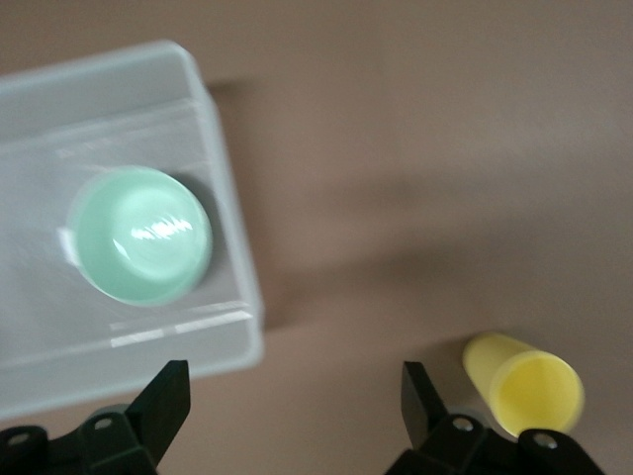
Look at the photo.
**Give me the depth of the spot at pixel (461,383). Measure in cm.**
Close to 40.0 cm.

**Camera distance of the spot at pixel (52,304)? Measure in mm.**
Roughly 383 mm.

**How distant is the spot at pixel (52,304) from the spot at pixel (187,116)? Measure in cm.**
Around 23.3 cm, point to point.

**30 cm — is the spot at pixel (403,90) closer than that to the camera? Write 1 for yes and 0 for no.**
0

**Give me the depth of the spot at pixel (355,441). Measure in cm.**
Estimated at 40.3 cm.

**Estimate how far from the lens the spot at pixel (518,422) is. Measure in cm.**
33.9 cm.

